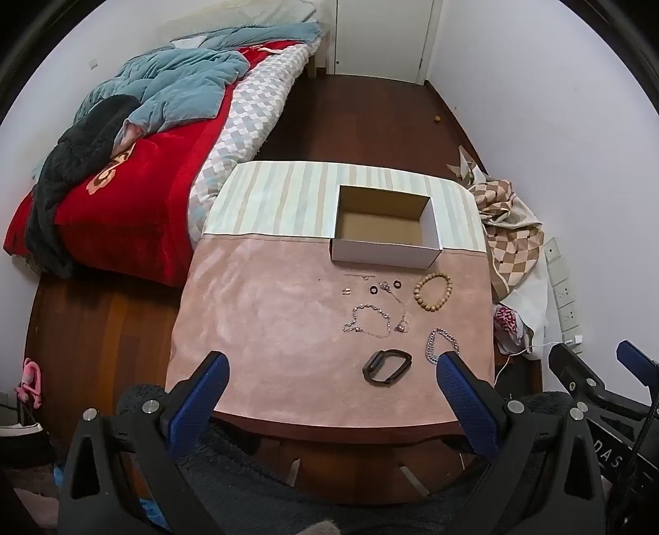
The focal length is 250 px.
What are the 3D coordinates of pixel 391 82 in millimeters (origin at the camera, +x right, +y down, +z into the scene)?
(571, -1860, 1797)

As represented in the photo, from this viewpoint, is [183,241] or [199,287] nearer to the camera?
[199,287]

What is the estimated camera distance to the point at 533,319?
2.113ft

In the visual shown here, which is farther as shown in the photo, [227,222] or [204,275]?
[227,222]

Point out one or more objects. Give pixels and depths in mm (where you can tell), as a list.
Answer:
- table [255, 313]: 405 mm
- open white cardboard box [385, 251]: 405 mm
- wooden bead bracelet [433, 292]
- bed [136, 173]: 471 mm
- thick silver chain bracelet [441, 345]
- black band [387, 366]

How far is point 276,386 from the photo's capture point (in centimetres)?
35.6

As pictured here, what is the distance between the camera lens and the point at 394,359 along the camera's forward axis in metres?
0.38

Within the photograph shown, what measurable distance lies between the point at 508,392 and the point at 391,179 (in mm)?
867

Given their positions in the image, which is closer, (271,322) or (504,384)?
(271,322)

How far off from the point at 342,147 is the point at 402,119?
0.60m

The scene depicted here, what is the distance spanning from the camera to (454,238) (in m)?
0.48

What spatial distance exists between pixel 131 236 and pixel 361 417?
682mm

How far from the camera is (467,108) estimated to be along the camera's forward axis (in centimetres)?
122.7

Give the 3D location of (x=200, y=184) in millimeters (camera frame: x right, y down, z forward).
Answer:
(-295, -214, 489)

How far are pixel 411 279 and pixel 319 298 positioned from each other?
168 mm

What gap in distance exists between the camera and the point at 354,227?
1.580 ft

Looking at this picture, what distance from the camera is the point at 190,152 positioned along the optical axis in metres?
0.50

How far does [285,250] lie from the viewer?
17.99 inches
